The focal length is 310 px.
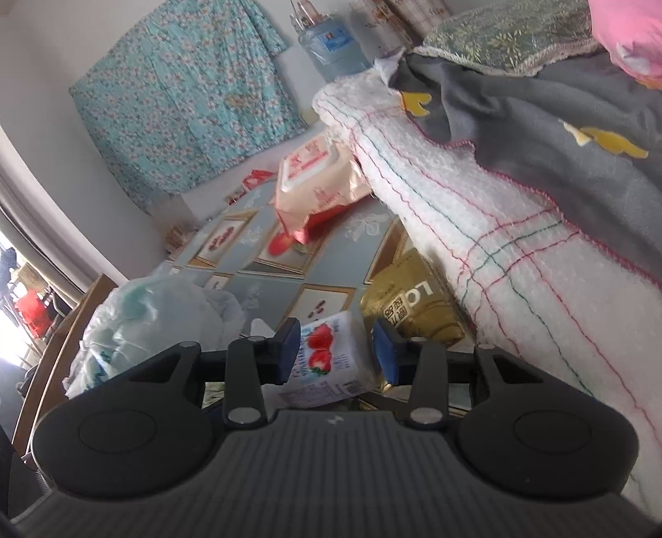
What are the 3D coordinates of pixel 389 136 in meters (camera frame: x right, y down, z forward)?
(0.047, -0.102, 0.251)

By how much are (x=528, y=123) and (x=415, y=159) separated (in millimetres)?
96

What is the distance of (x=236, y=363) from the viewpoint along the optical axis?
0.255 ft

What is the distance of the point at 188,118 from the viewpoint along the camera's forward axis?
1567 millimetres

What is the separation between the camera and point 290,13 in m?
1.31

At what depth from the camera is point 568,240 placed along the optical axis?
10.9 cm

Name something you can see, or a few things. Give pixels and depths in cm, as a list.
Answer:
- folded white blanket [517, 248]: 11.7 cm
- gold packet [418, 306]: 14.6 cm

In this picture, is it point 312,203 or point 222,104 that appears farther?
point 222,104

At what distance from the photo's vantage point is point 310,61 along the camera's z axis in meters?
1.50

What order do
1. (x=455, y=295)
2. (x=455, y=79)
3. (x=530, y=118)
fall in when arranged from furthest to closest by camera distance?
1. (x=455, y=79)
2. (x=530, y=118)
3. (x=455, y=295)

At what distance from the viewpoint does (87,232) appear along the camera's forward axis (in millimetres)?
1297

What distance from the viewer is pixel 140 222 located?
5.709 feet

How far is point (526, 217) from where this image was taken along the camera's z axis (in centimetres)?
12.7

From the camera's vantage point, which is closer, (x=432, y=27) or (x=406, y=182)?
(x=406, y=182)

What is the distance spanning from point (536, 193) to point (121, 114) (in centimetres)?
212.2

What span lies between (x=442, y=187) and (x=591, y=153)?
0.10 meters

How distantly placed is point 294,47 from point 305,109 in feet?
1.27

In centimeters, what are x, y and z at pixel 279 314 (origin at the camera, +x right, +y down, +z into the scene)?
(-4.9, 5.4, 27.1)
